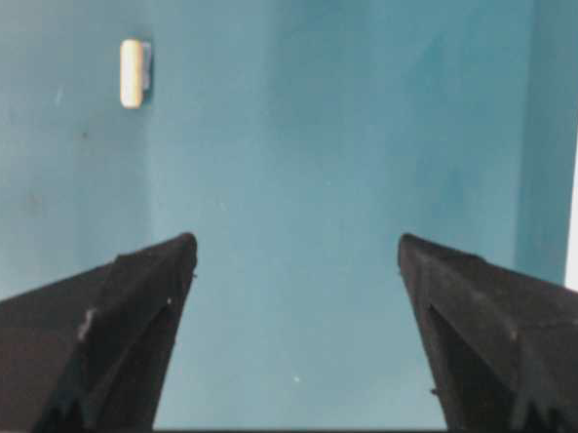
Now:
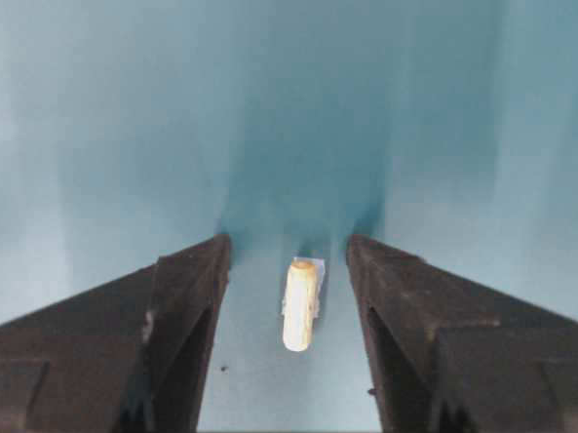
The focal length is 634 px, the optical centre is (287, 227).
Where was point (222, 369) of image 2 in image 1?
[87, 137]
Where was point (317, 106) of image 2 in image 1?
out of view
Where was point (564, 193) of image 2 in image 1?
[310, 5]
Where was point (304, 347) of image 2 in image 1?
[135, 107]
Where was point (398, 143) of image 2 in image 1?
out of view
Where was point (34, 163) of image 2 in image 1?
out of view
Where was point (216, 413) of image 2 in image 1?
[84, 172]
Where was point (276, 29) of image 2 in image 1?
out of view
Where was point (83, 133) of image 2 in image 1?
out of view
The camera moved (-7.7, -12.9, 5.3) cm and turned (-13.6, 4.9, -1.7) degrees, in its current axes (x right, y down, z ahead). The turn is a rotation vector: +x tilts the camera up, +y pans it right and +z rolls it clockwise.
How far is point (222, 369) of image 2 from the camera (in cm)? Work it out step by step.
In image 1: (87, 137)
Lens distortion: small
Corrected for the turn = (87, 137) rotated by (13.6, -4.9, 1.7) degrees = (15, -39)
Disparity in y = -39 - 369 = -408 px
Pixels from centre = -39 - 227 = -266 px
Depth = (focal length * move down - pixels from centre * move ahead) / disparity = (634 * (-12.9) - (-266) * 5.3) / (-408) = (-8178.6 - (-1409.8)) / (-408) = -6768.8 / (-408) = 16.6 cm
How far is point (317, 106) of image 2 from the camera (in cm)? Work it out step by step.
In image 1: out of view, so can't triangulate
Estimated depth: about 14.6 cm
